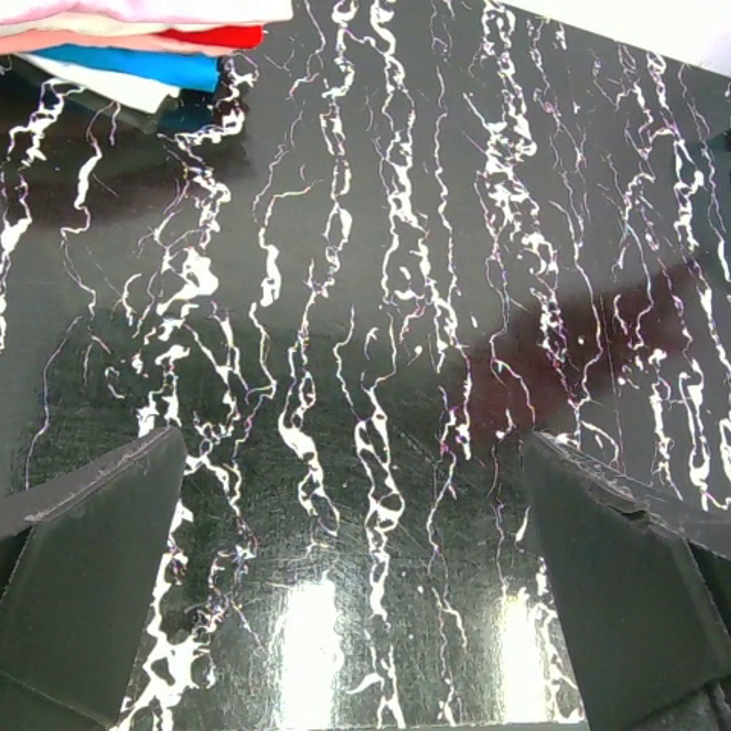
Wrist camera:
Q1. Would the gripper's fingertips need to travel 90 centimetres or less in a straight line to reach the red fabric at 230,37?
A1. Yep

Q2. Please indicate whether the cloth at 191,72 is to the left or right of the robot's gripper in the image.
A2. Left

